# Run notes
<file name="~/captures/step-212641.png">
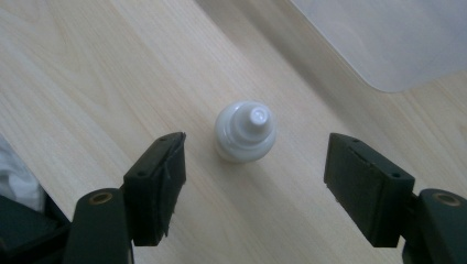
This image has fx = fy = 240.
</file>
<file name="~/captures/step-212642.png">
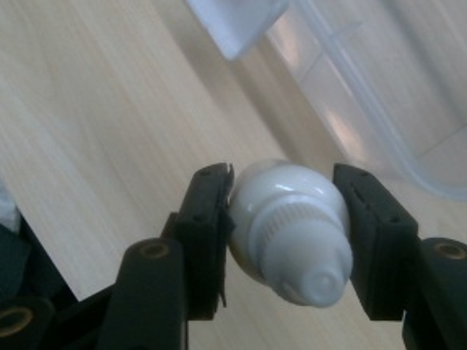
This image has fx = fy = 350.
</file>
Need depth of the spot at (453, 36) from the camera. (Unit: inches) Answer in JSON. {"estimate_in": 9.9}
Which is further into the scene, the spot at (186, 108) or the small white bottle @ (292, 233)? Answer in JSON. {"estimate": "spot at (186, 108)"}
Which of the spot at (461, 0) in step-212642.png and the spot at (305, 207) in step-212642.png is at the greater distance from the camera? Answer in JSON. {"estimate": "spot at (461, 0) in step-212642.png"}
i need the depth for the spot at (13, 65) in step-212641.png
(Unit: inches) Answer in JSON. {"estimate_in": 6.4}
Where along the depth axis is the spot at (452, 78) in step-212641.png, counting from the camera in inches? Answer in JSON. {"estimate_in": 7.4}
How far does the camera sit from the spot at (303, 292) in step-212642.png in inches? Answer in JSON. {"estimate_in": 2.6}
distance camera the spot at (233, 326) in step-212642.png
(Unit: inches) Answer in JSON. {"estimate_in": 10.3}
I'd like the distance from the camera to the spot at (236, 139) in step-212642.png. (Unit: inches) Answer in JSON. {"estimate_in": 10.1}
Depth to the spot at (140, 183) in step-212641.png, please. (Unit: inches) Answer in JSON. {"estimate_in": 2.6}
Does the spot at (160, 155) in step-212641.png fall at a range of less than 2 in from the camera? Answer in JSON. {"estimate": false}
